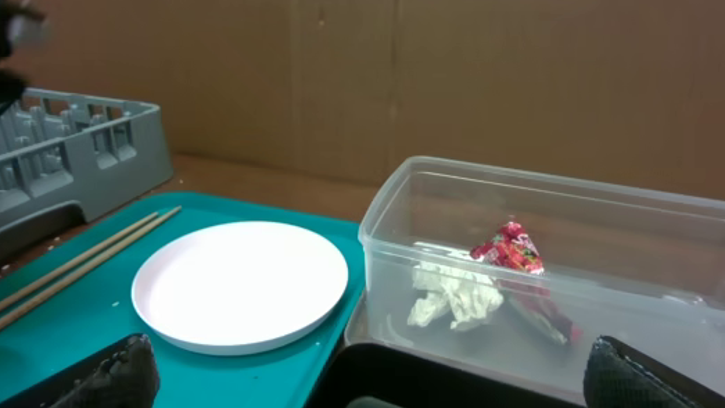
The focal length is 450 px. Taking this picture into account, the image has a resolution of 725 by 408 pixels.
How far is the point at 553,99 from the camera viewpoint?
1.749ft

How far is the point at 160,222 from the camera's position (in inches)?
20.31

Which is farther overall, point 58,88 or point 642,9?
point 58,88

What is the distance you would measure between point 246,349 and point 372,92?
1.254 feet

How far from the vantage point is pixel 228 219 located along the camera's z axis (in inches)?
21.05

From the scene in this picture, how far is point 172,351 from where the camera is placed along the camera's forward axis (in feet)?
1.14

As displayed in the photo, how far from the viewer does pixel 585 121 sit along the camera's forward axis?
532mm

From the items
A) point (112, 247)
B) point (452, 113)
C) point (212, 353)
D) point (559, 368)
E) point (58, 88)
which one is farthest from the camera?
point (58, 88)

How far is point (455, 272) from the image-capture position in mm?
301

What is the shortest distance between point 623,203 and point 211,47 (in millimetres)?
570

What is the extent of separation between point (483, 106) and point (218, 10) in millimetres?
389

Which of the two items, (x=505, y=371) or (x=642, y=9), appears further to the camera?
(x=642, y=9)

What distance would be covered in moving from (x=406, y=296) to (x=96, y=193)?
16.06 inches

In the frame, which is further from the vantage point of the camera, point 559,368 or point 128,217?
point 128,217

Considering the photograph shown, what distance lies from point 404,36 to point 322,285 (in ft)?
1.08

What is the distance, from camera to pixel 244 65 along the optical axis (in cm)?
64.7

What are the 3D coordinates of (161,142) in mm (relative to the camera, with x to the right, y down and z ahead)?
(-277, -85, 621)

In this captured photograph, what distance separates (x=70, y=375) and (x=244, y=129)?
65.1 cm

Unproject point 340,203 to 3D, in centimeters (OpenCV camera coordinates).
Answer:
(-2.9, -0.1, 60.4)

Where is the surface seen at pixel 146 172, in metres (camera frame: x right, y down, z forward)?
(-0.289, -0.042, 0.603)

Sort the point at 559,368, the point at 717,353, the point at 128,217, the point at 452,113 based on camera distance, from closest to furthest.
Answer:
the point at 717,353 → the point at 559,368 → the point at 128,217 → the point at 452,113

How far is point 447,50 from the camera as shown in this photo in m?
0.55

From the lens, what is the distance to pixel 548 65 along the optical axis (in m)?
0.52
